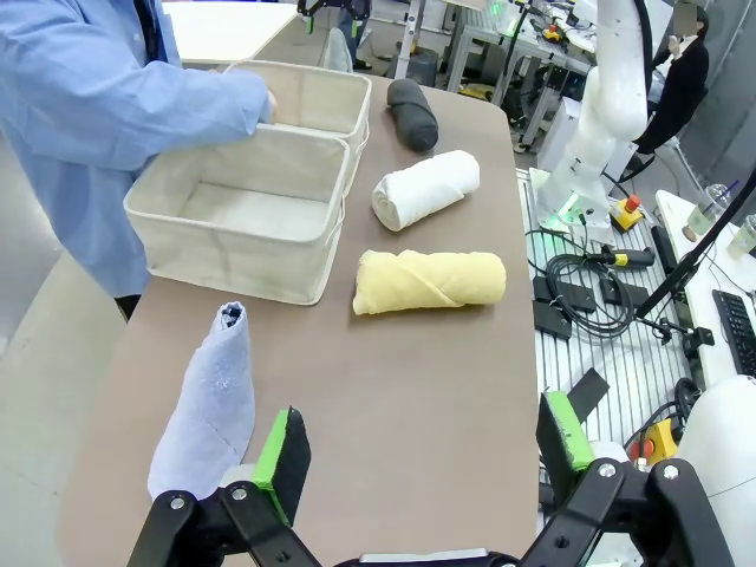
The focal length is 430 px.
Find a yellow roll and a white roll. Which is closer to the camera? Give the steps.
Yellow roll: at (410, 280), depth ~ 57.3 cm
White roll: at (410, 194), depth ~ 67.4 cm
Depths: 57.3 < 67.4
Closer: yellow roll
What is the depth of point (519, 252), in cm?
73.8
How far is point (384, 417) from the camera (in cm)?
52.9
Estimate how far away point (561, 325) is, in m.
0.83
